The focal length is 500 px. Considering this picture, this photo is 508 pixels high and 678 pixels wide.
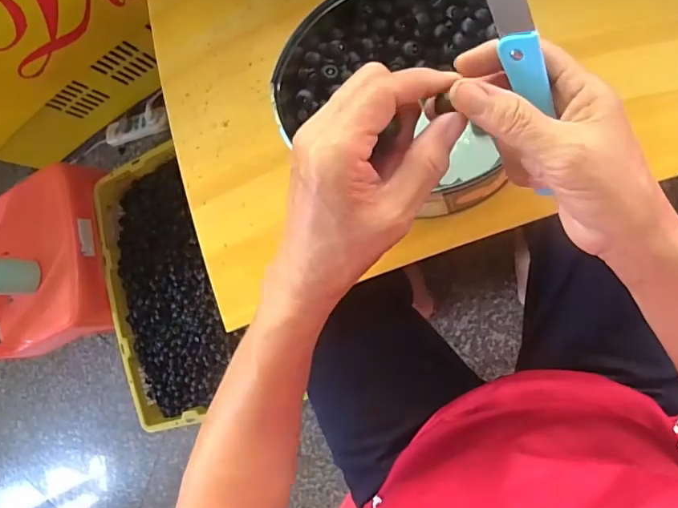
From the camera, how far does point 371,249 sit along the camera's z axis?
0.251 m

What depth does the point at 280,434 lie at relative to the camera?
1.014 feet

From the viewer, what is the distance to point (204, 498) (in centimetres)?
30.2

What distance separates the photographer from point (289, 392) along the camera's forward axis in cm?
30.1

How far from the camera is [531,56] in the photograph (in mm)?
220

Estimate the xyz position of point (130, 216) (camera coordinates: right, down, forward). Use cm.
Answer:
(-39.4, -8.3, 87.5)

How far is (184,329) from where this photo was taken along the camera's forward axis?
811mm

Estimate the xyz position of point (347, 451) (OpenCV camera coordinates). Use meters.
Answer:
(0.007, 0.204, 0.485)

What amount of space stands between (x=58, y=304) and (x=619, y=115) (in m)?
0.870

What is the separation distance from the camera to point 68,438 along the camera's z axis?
44.76 inches

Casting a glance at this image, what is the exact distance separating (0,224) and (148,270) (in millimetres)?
366

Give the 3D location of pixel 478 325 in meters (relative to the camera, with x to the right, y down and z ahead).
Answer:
(0.258, 0.129, 0.884)

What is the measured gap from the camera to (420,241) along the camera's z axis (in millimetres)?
387

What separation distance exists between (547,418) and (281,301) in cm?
22.0

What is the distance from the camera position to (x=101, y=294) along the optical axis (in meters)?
0.818

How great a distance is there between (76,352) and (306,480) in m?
0.691
